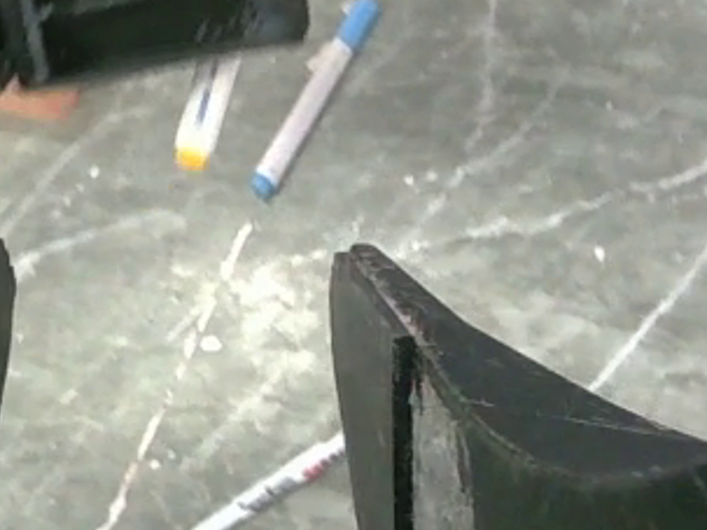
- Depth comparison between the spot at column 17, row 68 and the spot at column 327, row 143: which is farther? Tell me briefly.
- The spot at column 327, row 143, I'd say.
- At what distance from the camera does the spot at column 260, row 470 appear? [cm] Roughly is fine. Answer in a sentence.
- The camera is 45 cm from the spot at column 260, row 470.
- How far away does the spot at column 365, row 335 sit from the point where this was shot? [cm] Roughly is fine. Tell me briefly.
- Roughly 12 cm from the viewpoint.
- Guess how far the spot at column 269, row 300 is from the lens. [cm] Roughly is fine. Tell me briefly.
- Around 48 cm.
